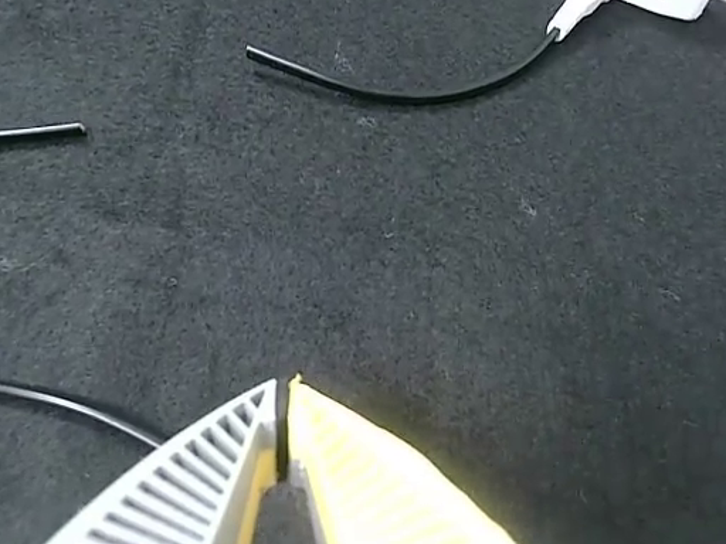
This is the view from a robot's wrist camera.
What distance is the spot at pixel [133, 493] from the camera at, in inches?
approx. 3.7 inches
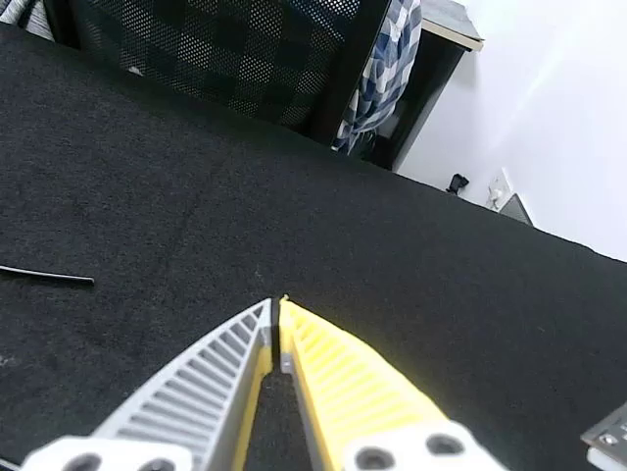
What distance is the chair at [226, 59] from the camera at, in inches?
approx. 21.9 inches
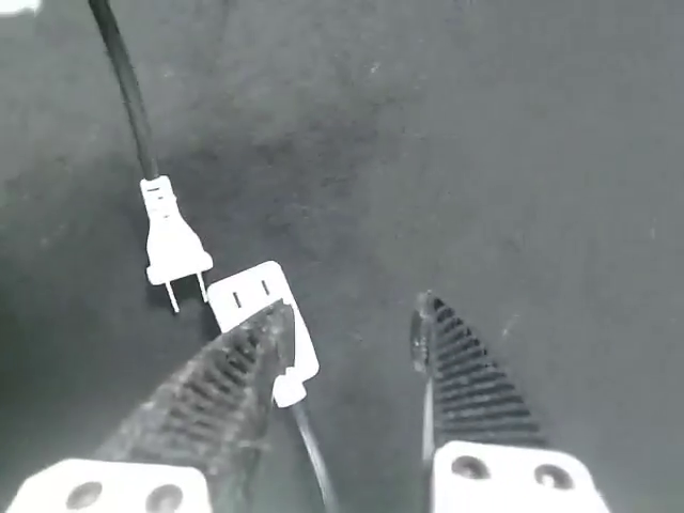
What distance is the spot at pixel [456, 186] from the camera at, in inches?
approx. 9.7 inches
